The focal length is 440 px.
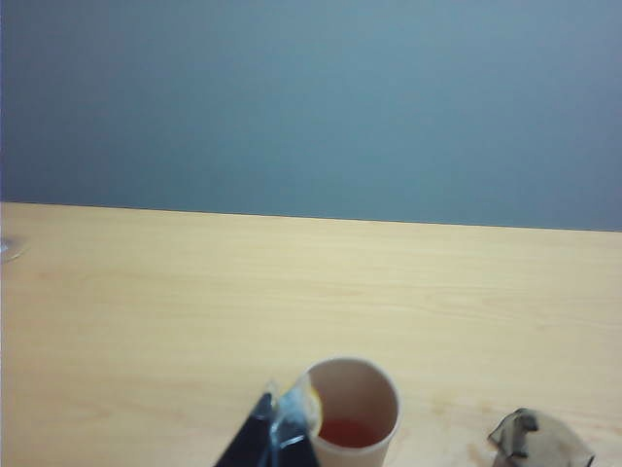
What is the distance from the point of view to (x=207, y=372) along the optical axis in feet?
1.43

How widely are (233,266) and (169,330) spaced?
13.3 centimetres

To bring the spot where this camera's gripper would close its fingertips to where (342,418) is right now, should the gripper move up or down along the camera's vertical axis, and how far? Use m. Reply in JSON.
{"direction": "down", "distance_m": 0.107}

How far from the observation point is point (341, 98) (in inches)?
23.98

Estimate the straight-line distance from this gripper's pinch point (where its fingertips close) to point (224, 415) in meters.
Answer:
0.33

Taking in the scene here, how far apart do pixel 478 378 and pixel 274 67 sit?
454mm

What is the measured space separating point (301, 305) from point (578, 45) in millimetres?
468

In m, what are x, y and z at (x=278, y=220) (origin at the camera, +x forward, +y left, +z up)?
(0.705, 0.066, 0.023)

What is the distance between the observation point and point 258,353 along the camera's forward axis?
45.8 cm

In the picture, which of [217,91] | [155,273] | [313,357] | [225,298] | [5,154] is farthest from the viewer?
[5,154]

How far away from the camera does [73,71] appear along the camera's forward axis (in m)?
0.62

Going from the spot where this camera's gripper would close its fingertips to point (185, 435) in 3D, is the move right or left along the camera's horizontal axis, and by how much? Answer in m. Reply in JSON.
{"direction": "left", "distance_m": 0.105}

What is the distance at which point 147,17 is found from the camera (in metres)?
0.58

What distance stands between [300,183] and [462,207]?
252 millimetres

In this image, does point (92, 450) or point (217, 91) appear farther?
point (217, 91)

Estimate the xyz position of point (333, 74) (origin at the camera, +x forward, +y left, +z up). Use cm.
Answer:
(59.3, -1.9, 21.5)

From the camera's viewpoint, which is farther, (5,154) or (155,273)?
(5,154)

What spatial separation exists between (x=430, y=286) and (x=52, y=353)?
430 millimetres

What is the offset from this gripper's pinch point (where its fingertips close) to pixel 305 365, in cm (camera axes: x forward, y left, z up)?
(35.0, 0.5, -9.4)

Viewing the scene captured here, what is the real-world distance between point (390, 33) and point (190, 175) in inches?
14.15

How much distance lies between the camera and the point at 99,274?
57.4cm

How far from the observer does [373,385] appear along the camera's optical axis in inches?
12.74

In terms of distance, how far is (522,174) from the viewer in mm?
645

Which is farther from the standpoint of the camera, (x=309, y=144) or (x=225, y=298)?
(x=309, y=144)

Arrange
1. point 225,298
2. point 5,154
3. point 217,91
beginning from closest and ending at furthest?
1. point 225,298
2. point 217,91
3. point 5,154

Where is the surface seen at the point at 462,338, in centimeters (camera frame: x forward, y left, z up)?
(47.9, -15.5, -11.2)

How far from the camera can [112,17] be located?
581mm
